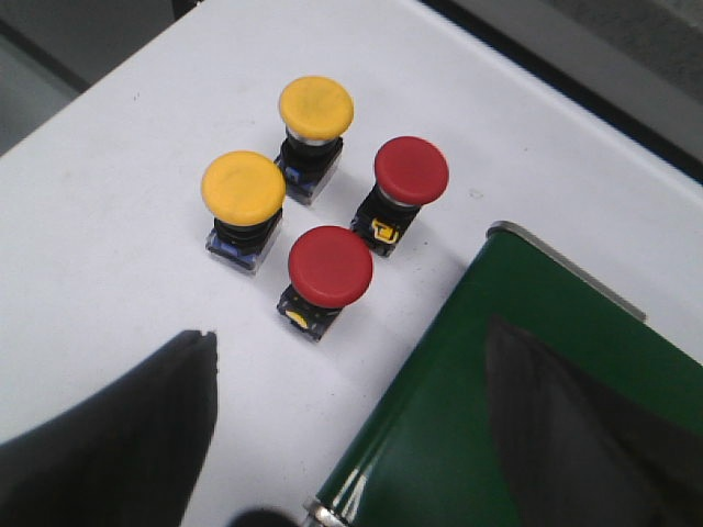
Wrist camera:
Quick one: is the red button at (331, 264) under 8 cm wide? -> Yes
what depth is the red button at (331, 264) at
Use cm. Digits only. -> 23.8
